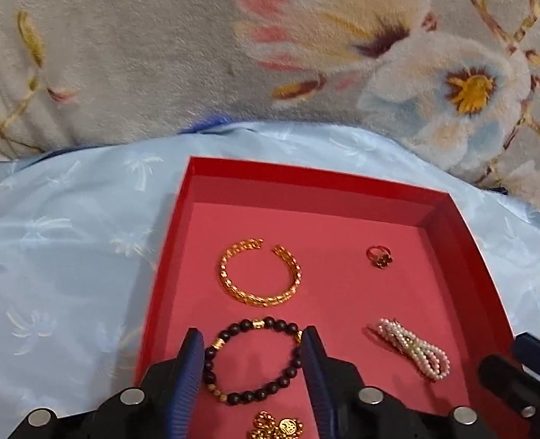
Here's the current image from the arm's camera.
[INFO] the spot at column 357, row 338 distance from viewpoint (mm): 210
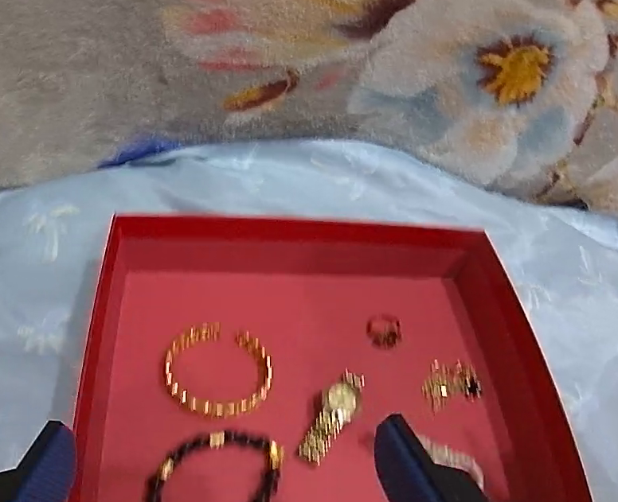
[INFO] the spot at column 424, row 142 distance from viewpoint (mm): 389
